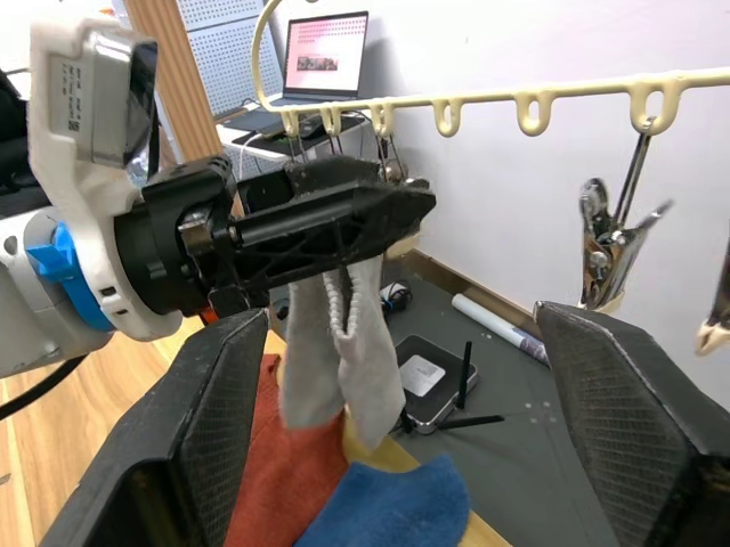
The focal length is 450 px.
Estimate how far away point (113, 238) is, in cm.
15.4
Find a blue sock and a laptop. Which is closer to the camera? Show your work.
Blue sock: at (416, 507), depth: about 27.4 cm
Laptop: at (325, 46), depth: about 119.7 cm
Compare the depths: 27.4 < 119.7
Closer to the camera: blue sock
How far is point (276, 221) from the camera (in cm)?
15.6
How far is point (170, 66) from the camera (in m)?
0.409
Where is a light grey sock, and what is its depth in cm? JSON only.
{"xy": [371, 386], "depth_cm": 24.5}
